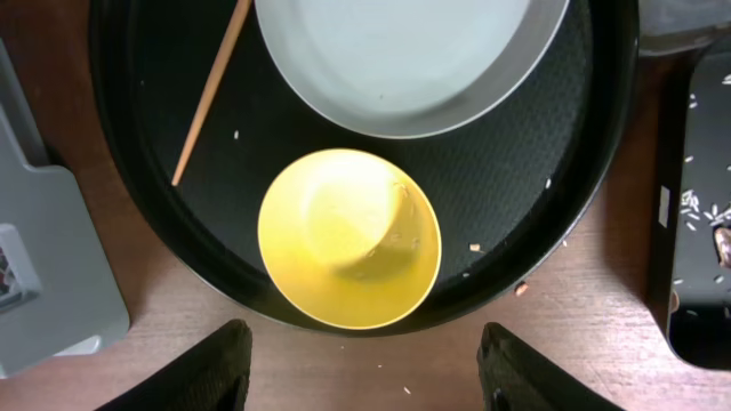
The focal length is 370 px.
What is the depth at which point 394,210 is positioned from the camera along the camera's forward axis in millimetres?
268

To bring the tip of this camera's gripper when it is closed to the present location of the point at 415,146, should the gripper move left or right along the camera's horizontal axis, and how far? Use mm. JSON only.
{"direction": "right", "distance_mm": 37}

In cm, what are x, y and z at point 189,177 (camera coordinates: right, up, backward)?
(-14.4, 2.2, -30.7)

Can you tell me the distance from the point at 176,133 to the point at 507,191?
25.9 centimetres

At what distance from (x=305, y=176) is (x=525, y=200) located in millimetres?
153

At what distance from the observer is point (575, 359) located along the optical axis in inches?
10.71

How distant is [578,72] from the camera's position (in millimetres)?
225

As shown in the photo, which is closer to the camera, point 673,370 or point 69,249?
point 673,370

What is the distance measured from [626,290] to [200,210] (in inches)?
12.93

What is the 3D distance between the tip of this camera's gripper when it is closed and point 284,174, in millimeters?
167

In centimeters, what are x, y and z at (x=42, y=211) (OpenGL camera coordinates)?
(-26.6, -0.6, -30.5)

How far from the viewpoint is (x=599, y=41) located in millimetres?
216

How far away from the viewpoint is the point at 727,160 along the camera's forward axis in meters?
0.219

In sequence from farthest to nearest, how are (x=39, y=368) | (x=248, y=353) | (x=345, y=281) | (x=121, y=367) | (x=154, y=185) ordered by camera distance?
1. (x=39, y=368)
2. (x=121, y=367)
3. (x=154, y=185)
4. (x=345, y=281)
5. (x=248, y=353)

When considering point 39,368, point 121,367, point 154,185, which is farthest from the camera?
point 39,368

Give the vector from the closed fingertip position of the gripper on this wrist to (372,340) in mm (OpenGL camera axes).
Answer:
(9, -79, -213)

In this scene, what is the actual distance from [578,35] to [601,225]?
0.122 meters

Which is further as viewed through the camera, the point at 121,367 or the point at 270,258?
the point at 121,367

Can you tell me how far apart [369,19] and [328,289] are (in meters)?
0.191

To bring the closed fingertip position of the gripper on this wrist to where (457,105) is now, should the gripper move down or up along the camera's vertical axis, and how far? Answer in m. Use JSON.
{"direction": "up", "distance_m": 0.099}

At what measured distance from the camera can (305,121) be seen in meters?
0.273

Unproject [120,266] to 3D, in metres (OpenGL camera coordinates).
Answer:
(-0.231, -0.060, -0.351)

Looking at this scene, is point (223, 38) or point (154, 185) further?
point (154, 185)

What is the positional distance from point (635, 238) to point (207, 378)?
27.2 cm

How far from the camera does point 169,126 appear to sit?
30.0 cm

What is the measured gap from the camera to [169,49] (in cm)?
28.3

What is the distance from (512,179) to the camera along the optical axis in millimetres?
249
